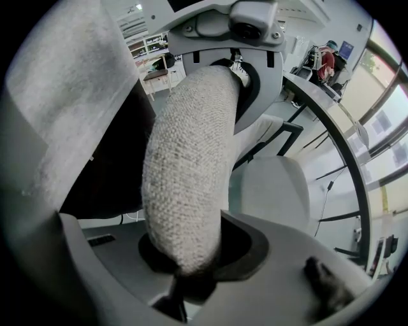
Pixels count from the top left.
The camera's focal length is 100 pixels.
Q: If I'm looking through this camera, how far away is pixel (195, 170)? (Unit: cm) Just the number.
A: 7.0
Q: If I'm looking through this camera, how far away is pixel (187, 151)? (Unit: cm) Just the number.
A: 6.9
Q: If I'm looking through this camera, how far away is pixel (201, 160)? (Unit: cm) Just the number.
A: 7.3
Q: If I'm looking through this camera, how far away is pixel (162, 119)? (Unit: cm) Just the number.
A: 7.2
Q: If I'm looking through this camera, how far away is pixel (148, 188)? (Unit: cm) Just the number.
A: 6.9
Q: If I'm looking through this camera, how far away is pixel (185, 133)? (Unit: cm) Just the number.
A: 7.0
